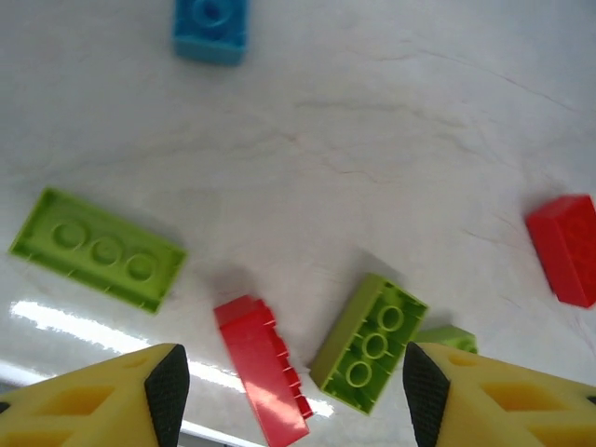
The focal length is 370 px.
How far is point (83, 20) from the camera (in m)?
0.16
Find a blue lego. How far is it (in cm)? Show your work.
Location: (211, 28)
Edges: (172, 33), (247, 33)
Apparent span = 247 − 172 = 75 px
Physical span ≈ 3.1 cm
Depth = focal length × physical span ÷ apparent span = 370 × 3.1 ÷ 75 = 15.3 cm
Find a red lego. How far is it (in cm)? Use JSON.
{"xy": [261, 372], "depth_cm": 15.6}
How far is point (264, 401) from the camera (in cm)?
15.7
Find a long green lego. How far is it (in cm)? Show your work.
Location: (98, 248)
Edges: (28, 217), (171, 284)
Apparent span = √((171 − 28)² + (284 − 217)²) = 158 px
Physical span ≈ 6.3 cm
Depth = focal length × physical span ÷ apparent span = 370 × 6.3 ÷ 158 = 14.8 cm
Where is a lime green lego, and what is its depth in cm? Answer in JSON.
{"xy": [370, 343], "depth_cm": 18.7}
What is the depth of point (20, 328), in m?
0.16
